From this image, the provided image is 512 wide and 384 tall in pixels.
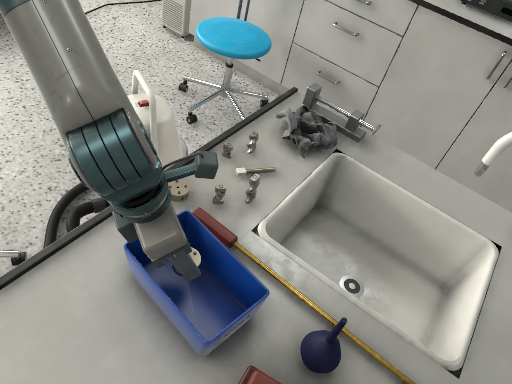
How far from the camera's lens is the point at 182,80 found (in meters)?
2.699

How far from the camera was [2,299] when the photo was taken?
23.45 inches

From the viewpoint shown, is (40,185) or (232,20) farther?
(232,20)

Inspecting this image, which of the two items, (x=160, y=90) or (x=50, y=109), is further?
(x=160, y=90)

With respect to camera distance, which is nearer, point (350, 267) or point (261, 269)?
point (261, 269)

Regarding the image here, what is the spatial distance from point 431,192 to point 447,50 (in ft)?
4.508

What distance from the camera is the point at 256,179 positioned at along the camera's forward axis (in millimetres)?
780

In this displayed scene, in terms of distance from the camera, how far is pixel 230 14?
2.662 meters

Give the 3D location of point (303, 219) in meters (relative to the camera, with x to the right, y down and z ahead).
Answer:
(0.124, 0.072, 1.073)

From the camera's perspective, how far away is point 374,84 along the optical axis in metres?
2.345

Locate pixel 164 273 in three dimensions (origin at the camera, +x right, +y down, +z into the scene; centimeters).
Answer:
(-15.0, 13.4, 67.3)

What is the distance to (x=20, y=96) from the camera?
7.449ft

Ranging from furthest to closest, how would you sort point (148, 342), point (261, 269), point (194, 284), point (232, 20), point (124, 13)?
1. point (124, 13)
2. point (232, 20)
3. point (261, 269)
4. point (194, 284)
5. point (148, 342)

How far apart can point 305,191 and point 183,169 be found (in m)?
0.483

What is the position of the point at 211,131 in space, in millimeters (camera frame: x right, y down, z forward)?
(-260, -353, 2395)

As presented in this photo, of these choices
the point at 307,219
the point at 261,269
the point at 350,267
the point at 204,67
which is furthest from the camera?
the point at 204,67

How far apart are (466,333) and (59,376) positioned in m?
0.648

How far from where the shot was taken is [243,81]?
284.2 cm

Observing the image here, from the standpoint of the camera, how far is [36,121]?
216.0 centimetres

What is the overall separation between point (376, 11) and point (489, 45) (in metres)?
0.569

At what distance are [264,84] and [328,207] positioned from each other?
1916 millimetres

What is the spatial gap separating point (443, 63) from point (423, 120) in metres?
0.326

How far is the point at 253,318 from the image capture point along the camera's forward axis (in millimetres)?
654
